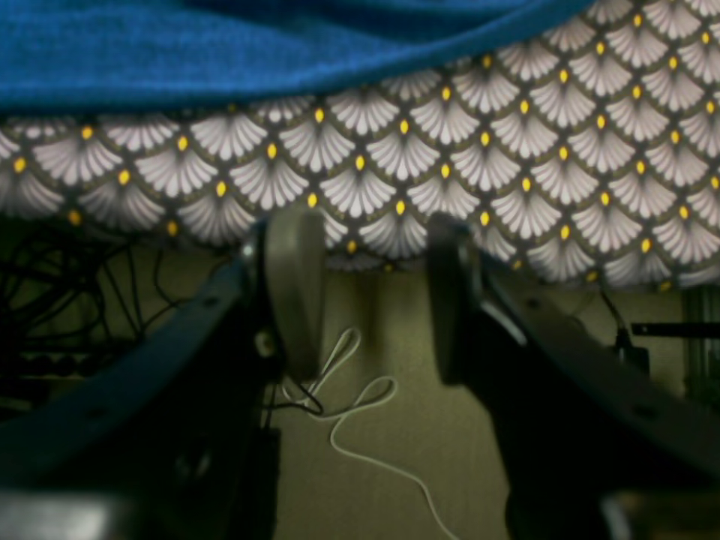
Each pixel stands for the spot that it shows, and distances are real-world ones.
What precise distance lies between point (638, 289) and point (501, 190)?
0.086 m

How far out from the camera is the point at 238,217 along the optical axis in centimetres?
17.7

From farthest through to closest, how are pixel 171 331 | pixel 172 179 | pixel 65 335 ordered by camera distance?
pixel 65 335 → pixel 172 179 → pixel 171 331

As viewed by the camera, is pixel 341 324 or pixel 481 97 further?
pixel 341 324

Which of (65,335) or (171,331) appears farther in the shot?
(65,335)

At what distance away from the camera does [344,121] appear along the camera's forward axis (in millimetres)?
188

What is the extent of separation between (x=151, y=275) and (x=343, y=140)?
837mm

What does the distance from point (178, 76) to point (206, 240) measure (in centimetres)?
7.3

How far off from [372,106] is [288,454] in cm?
85.2

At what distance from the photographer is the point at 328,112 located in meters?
0.188

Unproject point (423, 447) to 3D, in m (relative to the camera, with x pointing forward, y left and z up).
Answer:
(0.904, -0.141, -0.393)

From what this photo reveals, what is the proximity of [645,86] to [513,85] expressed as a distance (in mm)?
70

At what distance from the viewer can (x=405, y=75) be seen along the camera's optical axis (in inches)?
7.63

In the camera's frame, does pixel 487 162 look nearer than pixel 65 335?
Yes

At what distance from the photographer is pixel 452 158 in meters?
0.189

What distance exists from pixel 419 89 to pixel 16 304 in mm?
1010

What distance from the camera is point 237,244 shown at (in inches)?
7.11

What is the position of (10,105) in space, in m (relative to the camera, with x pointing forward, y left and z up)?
(0.171, 0.142, 0.067)

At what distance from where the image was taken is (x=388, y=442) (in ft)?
2.956

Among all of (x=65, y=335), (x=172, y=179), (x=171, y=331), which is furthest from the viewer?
(x=65, y=335)

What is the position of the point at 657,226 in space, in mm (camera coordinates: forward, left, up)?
(188, -140, 21)

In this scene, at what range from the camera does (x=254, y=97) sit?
0.601ft

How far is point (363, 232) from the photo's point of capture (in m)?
0.180
